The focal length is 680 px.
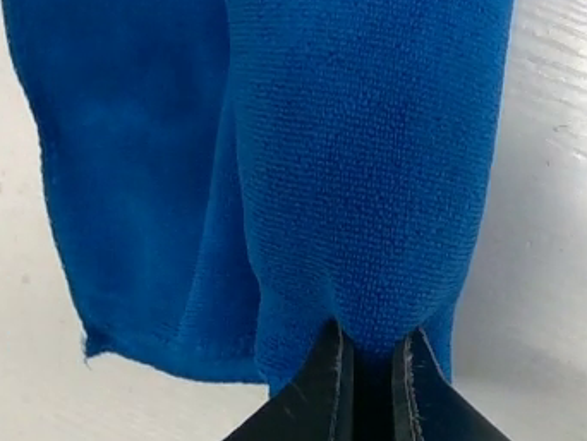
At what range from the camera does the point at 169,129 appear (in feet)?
0.64

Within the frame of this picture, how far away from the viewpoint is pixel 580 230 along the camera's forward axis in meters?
0.18

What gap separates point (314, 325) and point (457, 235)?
0.04 metres

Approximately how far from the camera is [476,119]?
13.3 cm

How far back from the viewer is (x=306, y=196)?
0.447 ft

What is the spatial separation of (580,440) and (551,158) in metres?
0.08

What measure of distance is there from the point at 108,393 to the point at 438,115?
16.4cm

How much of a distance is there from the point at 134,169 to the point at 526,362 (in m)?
0.13

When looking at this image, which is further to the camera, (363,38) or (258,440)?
(363,38)

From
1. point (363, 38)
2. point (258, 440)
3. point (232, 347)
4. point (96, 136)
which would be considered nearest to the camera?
point (258, 440)

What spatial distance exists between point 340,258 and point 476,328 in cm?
7.8

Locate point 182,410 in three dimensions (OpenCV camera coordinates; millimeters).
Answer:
(-37, 64, 231)

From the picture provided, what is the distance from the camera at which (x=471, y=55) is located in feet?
0.43

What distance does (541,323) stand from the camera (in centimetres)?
18.7

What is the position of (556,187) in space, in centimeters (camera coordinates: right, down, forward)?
(7.3, -0.9, 18.1)

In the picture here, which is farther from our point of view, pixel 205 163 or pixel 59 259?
pixel 59 259

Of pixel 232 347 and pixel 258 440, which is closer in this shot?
pixel 258 440

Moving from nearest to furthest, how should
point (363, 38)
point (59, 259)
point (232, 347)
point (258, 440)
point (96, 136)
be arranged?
1. point (258, 440)
2. point (363, 38)
3. point (232, 347)
4. point (96, 136)
5. point (59, 259)

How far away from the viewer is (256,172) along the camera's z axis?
14.2cm

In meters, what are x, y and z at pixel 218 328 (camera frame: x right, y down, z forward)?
(-0.018, 0.028, 0.173)

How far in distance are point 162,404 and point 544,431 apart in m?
0.13

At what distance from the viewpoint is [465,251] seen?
136 mm

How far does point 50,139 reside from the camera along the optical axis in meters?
0.21
